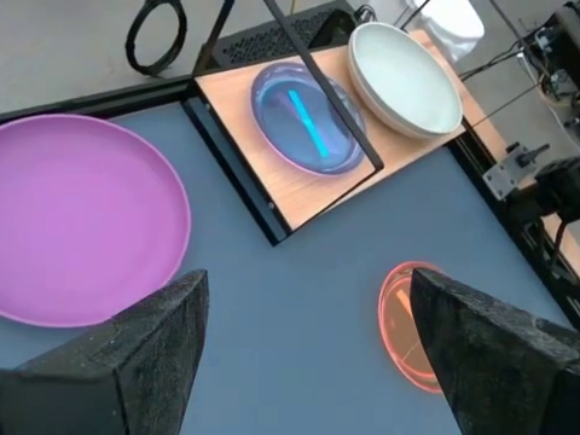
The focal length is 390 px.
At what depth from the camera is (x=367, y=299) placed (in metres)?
0.47

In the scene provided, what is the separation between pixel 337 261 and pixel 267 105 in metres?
0.20

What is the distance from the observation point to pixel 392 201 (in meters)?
0.56

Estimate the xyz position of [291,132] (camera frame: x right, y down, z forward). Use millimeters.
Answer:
(2, -98, 451)

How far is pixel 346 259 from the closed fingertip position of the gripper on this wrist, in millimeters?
379

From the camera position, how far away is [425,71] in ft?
1.95

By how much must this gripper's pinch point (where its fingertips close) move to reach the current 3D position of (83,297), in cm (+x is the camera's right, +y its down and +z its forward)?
(-18.2, 4.8, 21.4)

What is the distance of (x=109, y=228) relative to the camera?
0.36 meters

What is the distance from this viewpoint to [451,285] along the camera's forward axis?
0.09m

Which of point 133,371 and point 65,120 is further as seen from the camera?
point 65,120

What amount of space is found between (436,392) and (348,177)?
10.93 inches

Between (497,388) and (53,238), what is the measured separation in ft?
1.17

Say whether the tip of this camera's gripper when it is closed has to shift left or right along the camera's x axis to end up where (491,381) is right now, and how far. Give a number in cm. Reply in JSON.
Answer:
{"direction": "right", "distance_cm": 3.0}

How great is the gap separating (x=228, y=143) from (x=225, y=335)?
7.83 inches

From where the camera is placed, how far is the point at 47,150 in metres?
0.35

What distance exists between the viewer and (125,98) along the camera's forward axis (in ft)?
1.34

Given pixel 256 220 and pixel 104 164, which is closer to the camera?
pixel 104 164

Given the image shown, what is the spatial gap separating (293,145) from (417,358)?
0.29 metres

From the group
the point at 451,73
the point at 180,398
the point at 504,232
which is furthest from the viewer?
the point at 451,73

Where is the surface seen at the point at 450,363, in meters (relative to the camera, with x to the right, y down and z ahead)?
(0.036, 0.033, 0.087)

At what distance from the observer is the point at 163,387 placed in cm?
7.3

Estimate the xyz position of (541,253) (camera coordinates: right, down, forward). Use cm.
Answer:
(41.2, 5.8, 64.3)

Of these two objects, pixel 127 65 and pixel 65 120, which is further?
pixel 127 65

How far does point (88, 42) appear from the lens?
4.552 feet

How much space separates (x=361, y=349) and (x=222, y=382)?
0.17 m

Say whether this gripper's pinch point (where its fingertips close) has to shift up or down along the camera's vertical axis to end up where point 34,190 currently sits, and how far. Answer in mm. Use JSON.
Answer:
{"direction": "up", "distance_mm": 44}

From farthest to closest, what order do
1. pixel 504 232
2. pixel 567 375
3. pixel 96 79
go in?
1. pixel 96 79
2. pixel 504 232
3. pixel 567 375
